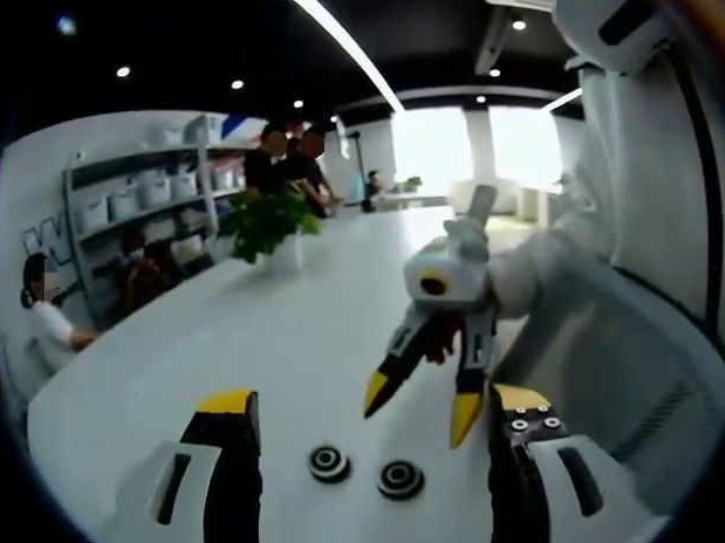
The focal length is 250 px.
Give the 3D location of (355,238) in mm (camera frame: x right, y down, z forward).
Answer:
(-33, -156, 1161)

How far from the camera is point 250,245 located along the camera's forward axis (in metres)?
0.744

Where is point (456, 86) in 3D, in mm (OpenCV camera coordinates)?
(1570, -3181, 3157)

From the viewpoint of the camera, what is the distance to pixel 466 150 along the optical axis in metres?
4.180

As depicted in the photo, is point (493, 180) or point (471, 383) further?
point (493, 180)

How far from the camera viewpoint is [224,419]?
7.2 cm

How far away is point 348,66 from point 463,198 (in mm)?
3263

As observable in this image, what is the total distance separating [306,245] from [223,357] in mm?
845

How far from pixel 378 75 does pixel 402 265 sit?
10.444 feet

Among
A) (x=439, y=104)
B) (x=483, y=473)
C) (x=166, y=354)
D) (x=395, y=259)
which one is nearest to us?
(x=483, y=473)

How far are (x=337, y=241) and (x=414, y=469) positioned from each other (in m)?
1.049

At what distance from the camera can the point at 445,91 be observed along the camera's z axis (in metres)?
3.448

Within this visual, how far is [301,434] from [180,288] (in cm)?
98.8

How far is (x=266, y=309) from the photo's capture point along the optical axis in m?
0.580

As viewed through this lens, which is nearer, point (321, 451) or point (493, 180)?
point (321, 451)

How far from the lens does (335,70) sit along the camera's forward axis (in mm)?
3000

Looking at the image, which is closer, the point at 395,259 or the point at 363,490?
the point at 363,490

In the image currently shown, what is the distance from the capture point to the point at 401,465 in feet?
0.574

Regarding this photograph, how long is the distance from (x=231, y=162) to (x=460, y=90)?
3.948 metres

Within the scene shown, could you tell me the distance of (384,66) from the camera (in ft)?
10.274

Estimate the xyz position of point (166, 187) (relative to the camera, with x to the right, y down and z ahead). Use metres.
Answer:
(-1.689, -0.731, 1.569)

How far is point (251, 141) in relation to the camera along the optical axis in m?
3.105

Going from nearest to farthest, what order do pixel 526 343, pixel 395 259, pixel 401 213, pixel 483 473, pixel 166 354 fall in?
pixel 483 473
pixel 526 343
pixel 166 354
pixel 395 259
pixel 401 213
